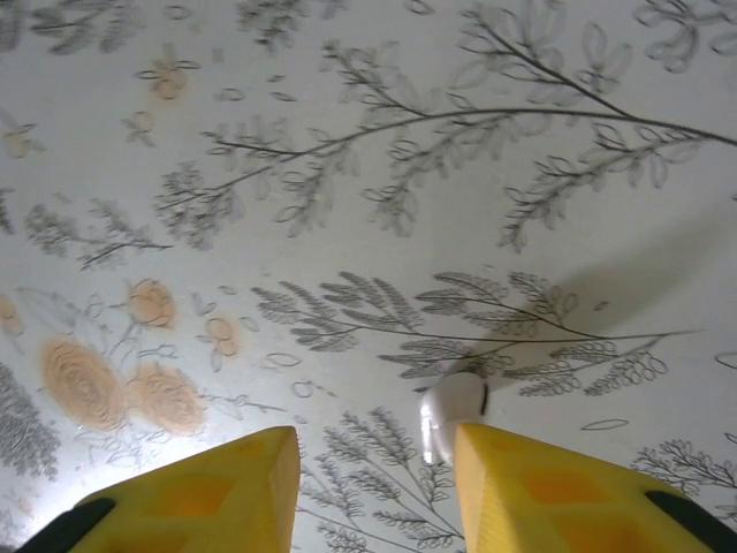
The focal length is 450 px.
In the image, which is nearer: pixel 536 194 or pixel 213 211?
pixel 536 194

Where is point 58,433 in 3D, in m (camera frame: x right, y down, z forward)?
(-0.133, 0.067, 0.189)

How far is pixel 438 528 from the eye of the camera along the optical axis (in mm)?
143

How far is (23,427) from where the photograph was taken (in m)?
0.195

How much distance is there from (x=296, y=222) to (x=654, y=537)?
98 mm

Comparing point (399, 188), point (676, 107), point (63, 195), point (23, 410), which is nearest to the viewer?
point (676, 107)

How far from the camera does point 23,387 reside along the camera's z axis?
0.608 ft

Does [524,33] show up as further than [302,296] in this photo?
No

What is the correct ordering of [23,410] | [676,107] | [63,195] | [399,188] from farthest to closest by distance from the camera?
[23,410]
[63,195]
[399,188]
[676,107]

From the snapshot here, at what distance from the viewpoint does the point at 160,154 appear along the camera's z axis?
0.127 m

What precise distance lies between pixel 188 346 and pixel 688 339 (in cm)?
14.1

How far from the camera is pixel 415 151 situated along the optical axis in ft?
0.345

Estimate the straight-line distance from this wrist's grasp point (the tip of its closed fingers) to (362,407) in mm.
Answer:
42

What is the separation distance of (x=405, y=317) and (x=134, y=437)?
0.414ft

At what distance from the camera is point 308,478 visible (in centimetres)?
15.2

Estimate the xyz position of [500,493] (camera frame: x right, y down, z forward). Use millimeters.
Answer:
(18, 31, 64)

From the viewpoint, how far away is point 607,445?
11.5 cm

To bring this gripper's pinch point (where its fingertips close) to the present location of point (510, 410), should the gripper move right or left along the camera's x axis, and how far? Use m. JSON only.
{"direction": "right", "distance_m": 0.036}

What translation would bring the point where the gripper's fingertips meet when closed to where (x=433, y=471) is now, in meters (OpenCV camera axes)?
(0.017, 0.023, 0.042)

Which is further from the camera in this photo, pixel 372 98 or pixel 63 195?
pixel 63 195

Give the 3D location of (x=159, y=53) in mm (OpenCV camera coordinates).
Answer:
(-55, -58, 116)

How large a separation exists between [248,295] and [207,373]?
36mm

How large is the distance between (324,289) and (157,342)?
2.68 inches

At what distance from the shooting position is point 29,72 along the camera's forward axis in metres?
0.130

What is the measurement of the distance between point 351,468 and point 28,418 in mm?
149

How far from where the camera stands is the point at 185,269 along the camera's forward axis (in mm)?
137

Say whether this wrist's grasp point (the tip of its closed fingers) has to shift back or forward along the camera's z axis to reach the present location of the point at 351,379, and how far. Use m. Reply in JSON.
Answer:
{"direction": "forward", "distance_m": 0.039}
